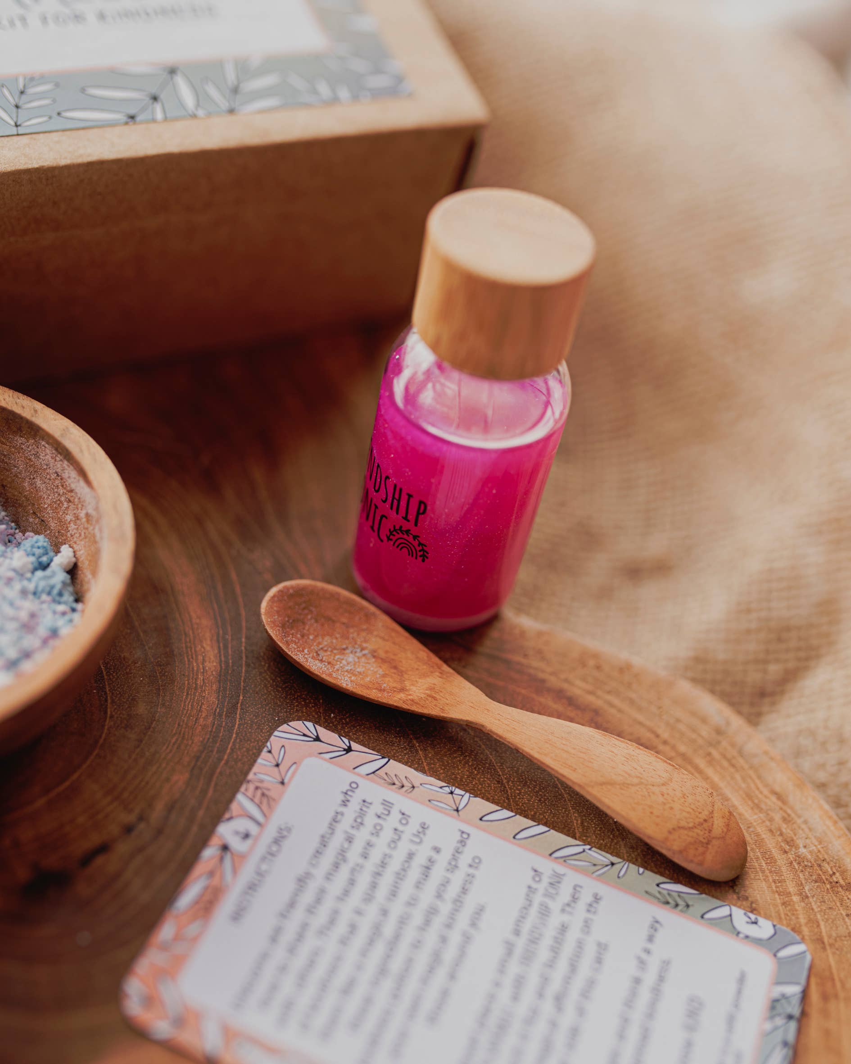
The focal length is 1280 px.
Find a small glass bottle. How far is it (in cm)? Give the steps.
Position in the image: (471, 409)
Edge pixels: (420, 626), (522, 195)
Size in the image = √((522 - 420)² + (626 - 195)²) = 443 px
Physical size ≈ 8.3 cm
Depth = focal length × physical size / size in the image = 1280 × 8.3 / 443 = 24.0 cm
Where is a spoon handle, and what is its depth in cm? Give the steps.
Position in the image: (630, 788)
Edge pixels: (489, 704), (747, 856)
Size in the image = √((747 - 489)² + (856 - 704)²) = 299 px
Physical size ≈ 5.6 cm
Depth = focal length × physical size / size in the image = 1280 × 5.6 / 299 = 24.0 cm
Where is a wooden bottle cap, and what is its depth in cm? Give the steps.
Position in the image: (502, 282)
Edge pixels: (487, 375), (515, 190)
Size in the image = √((515 - 487)² + (375 - 190)²) = 187 px
Physical size ≈ 3.2 cm
Depth = focal length × physical size / size in the image = 1280 × 3.2 / 187 = 21.9 cm
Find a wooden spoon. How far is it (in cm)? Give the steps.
Position in the image: (550, 742)
Edge pixels: (265, 597), (746, 852)
Size in the image = √((746 - 265)² + (852 - 597)²) = 544 px
Physical size ≈ 10.6 cm
Depth = focal length × physical size / size in the image = 1280 × 10.6 / 544 = 24.9 cm
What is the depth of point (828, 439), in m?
0.32
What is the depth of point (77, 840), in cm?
22.6
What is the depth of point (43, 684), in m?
0.20
